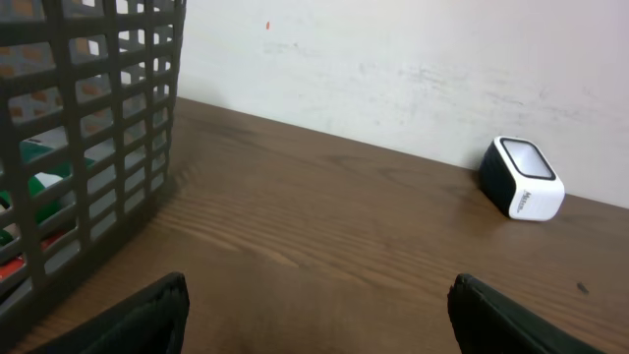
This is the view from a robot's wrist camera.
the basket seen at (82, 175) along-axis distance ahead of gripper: 11 cm
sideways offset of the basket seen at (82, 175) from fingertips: 15 cm to the left
